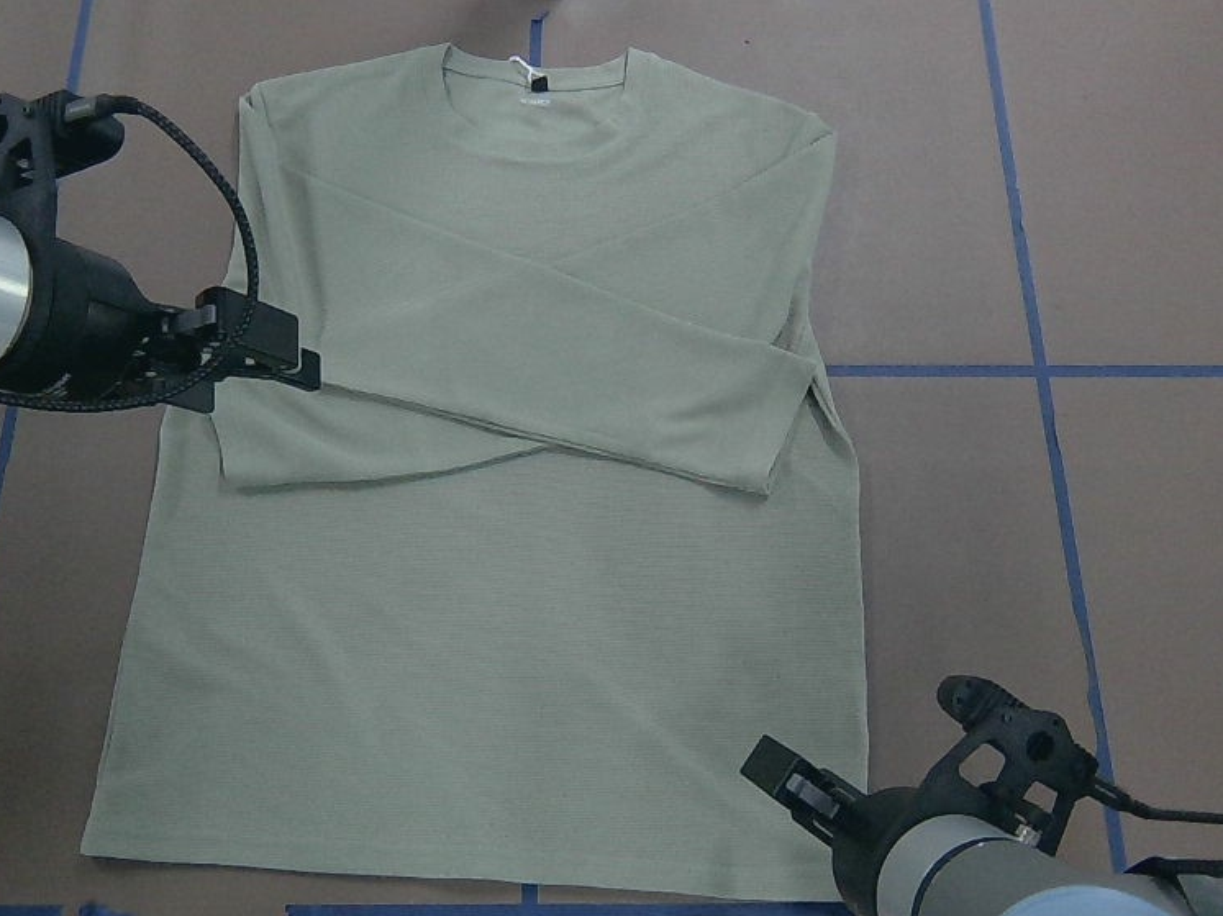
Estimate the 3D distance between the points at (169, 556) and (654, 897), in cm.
42.0
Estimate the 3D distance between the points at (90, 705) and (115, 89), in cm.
53.2
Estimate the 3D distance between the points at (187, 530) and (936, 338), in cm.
59.9
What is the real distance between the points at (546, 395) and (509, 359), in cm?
4.3
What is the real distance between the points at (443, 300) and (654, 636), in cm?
31.6
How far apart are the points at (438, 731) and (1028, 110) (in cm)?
72.2
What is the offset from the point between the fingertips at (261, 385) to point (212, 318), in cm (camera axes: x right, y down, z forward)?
0.8, -1.9, -11.9
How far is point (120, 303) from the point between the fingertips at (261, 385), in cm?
13.8
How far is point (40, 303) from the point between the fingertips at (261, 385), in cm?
17.5
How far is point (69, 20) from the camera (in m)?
1.022
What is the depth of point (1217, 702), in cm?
81.8
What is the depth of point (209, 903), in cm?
75.9
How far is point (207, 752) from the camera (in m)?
0.790
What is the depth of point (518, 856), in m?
0.763
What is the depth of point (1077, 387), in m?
0.898
